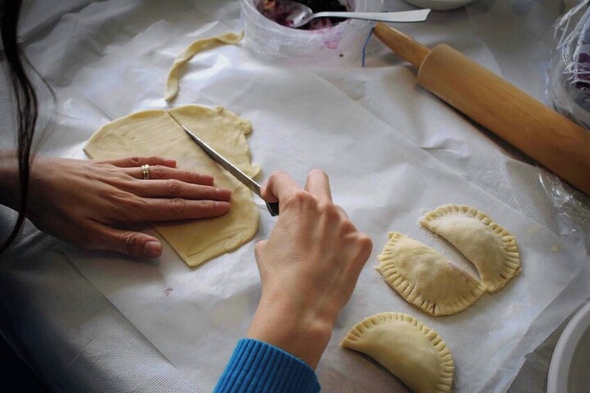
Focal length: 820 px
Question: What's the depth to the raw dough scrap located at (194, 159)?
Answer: About 27.7 inches.

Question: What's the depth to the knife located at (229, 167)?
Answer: About 26.9 inches.

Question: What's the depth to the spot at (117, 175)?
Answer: About 25.6 inches.

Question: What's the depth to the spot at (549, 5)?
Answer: About 33.4 inches.

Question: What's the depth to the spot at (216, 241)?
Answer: About 25.7 inches.

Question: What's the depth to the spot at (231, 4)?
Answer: About 33.6 inches.

